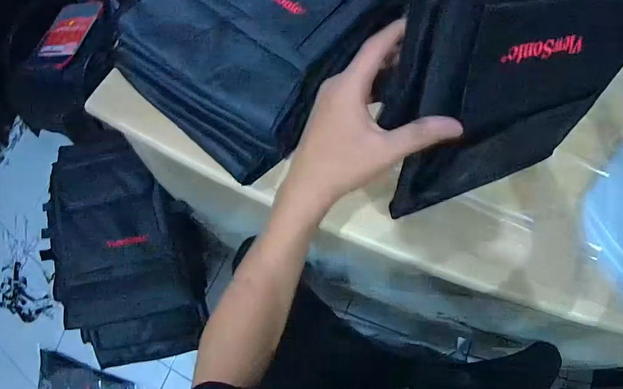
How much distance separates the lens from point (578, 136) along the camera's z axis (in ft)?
1.53

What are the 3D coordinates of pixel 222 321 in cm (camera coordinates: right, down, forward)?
(-7.6, 10.8, 30.3)

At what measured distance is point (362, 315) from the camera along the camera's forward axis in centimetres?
107.2

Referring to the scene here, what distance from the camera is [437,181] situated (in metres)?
0.32

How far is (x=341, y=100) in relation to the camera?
0.817ft

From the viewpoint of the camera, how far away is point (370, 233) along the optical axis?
0.42m

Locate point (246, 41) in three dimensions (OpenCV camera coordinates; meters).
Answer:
(-0.078, -0.174, 0.409)

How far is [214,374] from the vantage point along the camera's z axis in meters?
0.31

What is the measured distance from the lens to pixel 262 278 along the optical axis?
0.29 meters

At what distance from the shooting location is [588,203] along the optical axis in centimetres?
41.0

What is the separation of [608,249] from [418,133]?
365 millimetres

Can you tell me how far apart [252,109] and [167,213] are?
43.7 cm

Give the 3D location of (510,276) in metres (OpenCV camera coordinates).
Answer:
(0.227, 0.102, 0.393)

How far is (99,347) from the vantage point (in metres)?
0.67
